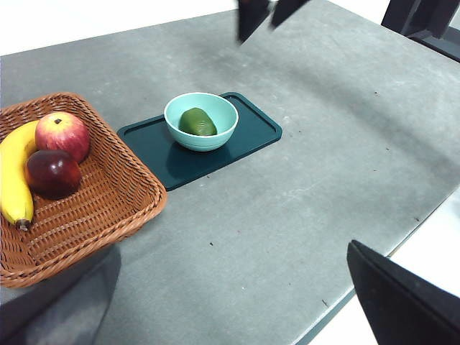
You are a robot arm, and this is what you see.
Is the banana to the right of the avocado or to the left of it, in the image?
left
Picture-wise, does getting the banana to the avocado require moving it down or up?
up
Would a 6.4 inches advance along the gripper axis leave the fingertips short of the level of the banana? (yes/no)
yes
